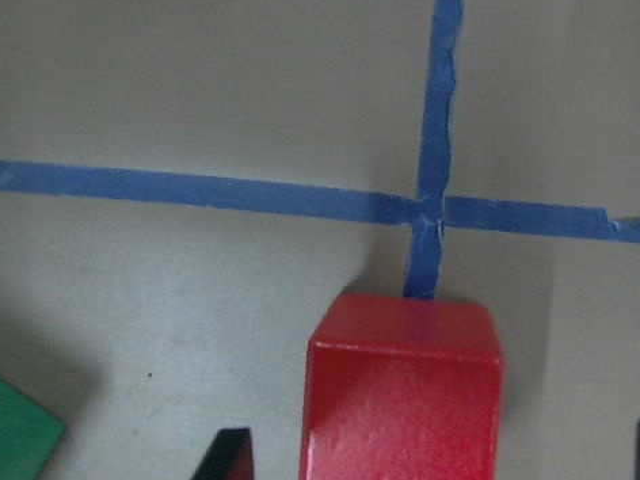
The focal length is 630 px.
Query: Exchanging the green cube at (x=6, y=434) with the red block at (x=404, y=373), does the red block at (x=404, y=373) travel toward the image's left or right side?
Result: left
Query: If this photo were flipped top-to-bottom, on which side would the green cube at (x=6, y=434) appear, left or right?
Result: left
